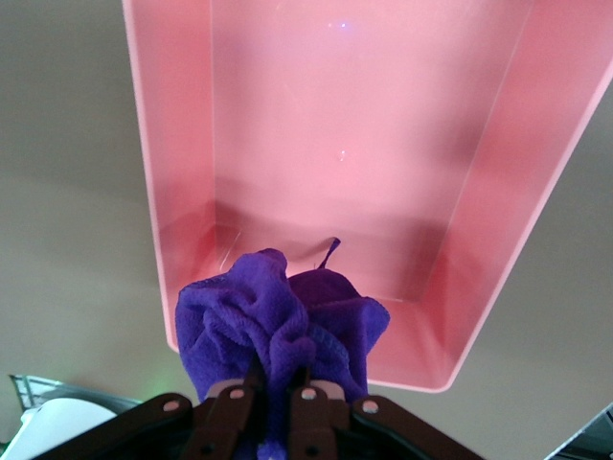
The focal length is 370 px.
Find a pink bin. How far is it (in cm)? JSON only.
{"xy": [409, 129], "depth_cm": 29.9}
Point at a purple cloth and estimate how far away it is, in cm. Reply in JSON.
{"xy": [307, 320], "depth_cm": 14.4}
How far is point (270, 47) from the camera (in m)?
0.28
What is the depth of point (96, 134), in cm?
32.7
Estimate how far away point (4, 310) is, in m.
0.46
